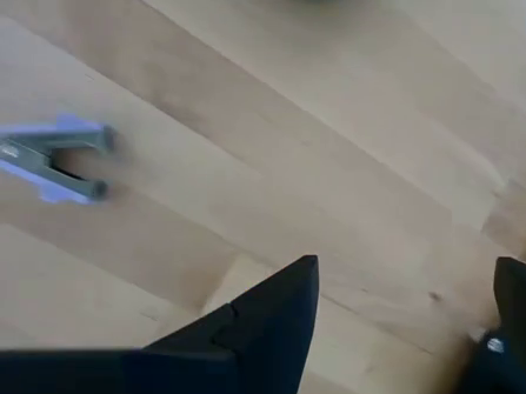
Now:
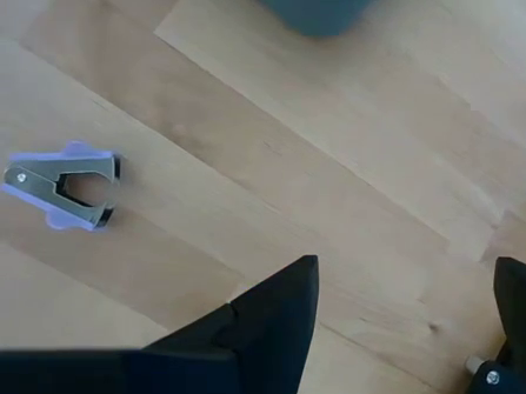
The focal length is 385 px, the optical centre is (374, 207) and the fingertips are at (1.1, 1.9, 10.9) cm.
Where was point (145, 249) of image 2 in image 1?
[141, 223]
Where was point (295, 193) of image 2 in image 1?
[293, 164]
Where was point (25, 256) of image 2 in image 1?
[21, 232]
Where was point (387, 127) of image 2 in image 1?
[386, 95]
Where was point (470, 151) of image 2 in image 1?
[472, 119]
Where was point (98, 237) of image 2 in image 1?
[92, 211]
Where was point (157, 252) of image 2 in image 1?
[153, 225]
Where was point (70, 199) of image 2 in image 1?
[63, 173]
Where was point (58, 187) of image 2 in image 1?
[50, 161]
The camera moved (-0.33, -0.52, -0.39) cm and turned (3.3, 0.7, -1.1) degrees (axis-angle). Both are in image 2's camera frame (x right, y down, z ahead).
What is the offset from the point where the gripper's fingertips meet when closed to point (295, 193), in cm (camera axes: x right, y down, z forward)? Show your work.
Same point in image 1: (293, 164)
Lens distortion: small
Corrected for the turn = (293, 164) rotated by (-3.3, -0.7, 1.1) degrees = (289, 185)
Parallax in y = 185 - 193 = -8 px, too small to triangulate
Depth by eye: about 24.8 cm
Right of the camera = (x - centre x) * depth / focal length = (295 - 374) * 24.8 / 385 = -5.1 cm
Down from the camera = (y - centre y) * depth / focal length = (193 - 207) * 24.8 / 385 = -0.9 cm
Offset = (right, down, depth) - fingertips = (-5.1, -0.9, 24.8) - (1.1, 1.9, 10.9) = (-6.2, -2.8, 13.9) cm
Between the fingers? no
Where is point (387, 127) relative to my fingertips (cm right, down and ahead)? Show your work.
Same point in image 1: (386, 95)
Lens distortion: small
Corrected for the turn = (386, 95) rotated by (-3.3, -0.7, 1.1) degrees = (383, 119)
Parallax in y = 119 - 127 = -8 px, too small to triangulate
Depth by eye: about 26.6 cm
Right of the camera = (x - centre x) * depth / focal length = (387 - 374) * 26.6 / 385 = 0.9 cm
Down from the camera = (y - centre y) * depth / focal length = (127 - 207) * 26.6 / 385 = -5.5 cm
Offset = (right, down, depth) - fingertips = (0.9, -5.5, 26.6) - (1.1, 1.9, 10.9) = (-0.2, -7.4, 15.7) cm
Between the fingers? no
